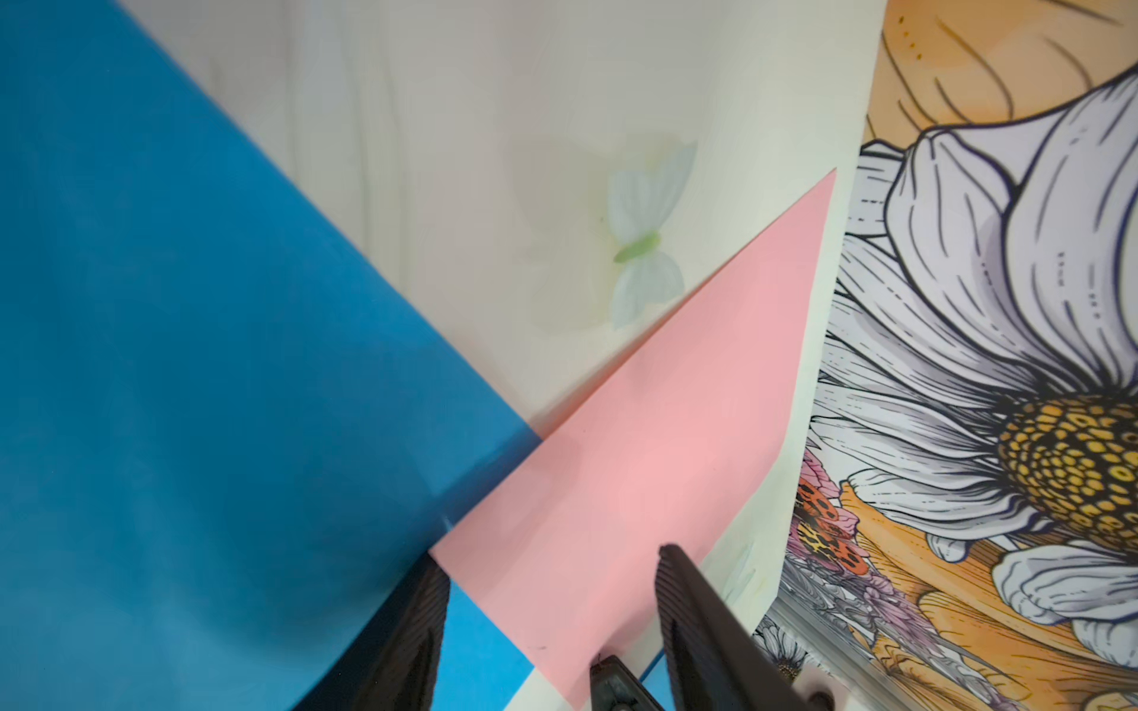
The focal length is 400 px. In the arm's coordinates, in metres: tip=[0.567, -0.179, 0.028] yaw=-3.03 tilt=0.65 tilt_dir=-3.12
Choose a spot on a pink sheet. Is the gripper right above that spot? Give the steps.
Pink sheet: pixel (658, 460)
Going straight down, the gripper lands at: (518, 516)
Error right in the image ~ 0.061 m
Error up in the image ~ -0.019 m (measured parallel to the ground, though from here the point appears above the landing spot)
Image right, in the arm's axes = (cos(yaw), sin(yaw)) = (cos(-3.03), sin(-3.03)) = (-0.994, -0.111)
Image up, in the arm's axes = (-sin(yaw), cos(yaw)) = (0.111, -0.994)
Move = error right * image right + error up * image up = 0.061 * (-0.994, -0.111) + (-0.019) * (0.111, -0.994) = (-0.063, 0.012) m
New position = tip + move = (0.567, -0.179) + (-0.063, 0.012) = (0.504, -0.167) m
Distance to move = sqrt((-0.063)**2 + 0.012**2) = 0.064 m
Lined up (within 0.02 m)? 0.064 >= 0.02, so no
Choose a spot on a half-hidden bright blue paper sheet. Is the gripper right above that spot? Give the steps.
Half-hidden bright blue paper sheet: pixel (251, 433)
Going straight down, the gripper lands at: (518, 516)
Error right in the image ~ -0.044 m
Error up in the image ~ 0.051 m
Image right, in the arm's axes = (cos(yaw), sin(yaw)) = (cos(-3.03), sin(-3.03)) = (-0.994, -0.111)
Image up, in the arm's axes = (-sin(yaw), cos(yaw)) = (0.111, -0.994)
Move = error right * image right + error up * image up = -0.044 * (-0.994, -0.111) + 0.051 * (0.111, -0.994) = (0.049, -0.046) m
New position = tip + move = (0.567, -0.179) + (0.049, -0.046) = (0.616, -0.225) m
Distance to move = sqrt(0.049**2 + (-0.046)**2) = 0.067 m
Lined up (within 0.02 m)? 0.067 >= 0.02, so no
